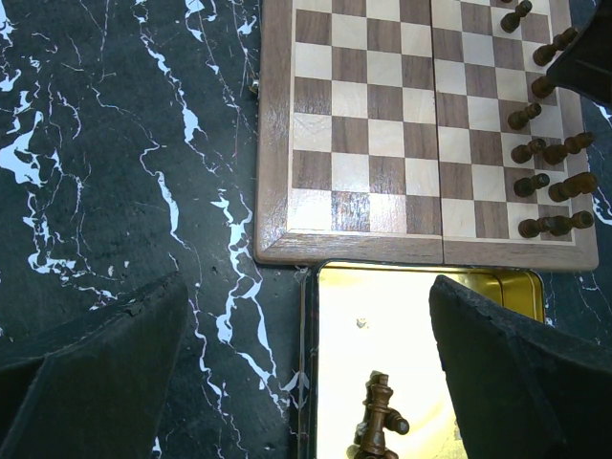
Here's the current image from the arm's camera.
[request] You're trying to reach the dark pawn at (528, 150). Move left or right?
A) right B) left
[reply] A
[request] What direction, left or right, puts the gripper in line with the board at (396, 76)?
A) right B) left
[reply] A
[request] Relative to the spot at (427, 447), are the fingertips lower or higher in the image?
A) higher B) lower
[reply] A
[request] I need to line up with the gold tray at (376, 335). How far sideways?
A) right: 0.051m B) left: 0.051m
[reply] A
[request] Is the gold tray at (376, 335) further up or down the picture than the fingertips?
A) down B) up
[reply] A
